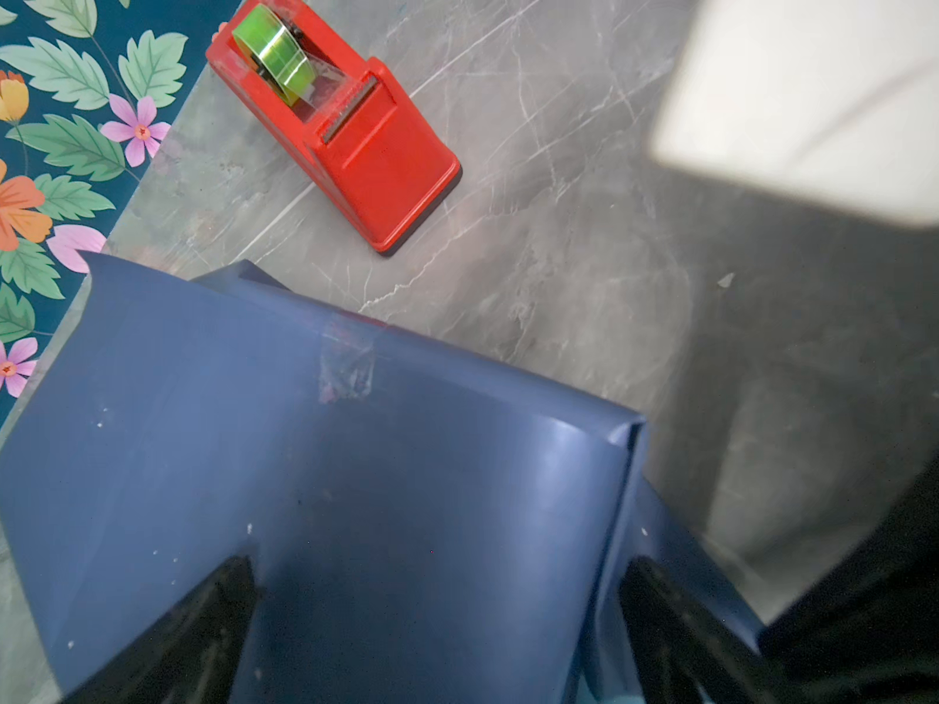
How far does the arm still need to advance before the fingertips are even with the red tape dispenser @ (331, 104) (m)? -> Estimated 0.13 meters.
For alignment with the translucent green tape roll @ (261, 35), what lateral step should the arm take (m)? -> Estimate: 0.09 meters left.
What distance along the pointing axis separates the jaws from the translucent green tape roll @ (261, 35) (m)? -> Estimated 0.18 meters.
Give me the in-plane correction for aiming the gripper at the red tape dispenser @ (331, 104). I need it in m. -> 0.04 meters left and 0.10 meters up in the end effector's frame.
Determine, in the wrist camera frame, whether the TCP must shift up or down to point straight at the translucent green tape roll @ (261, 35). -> Move up in the image.
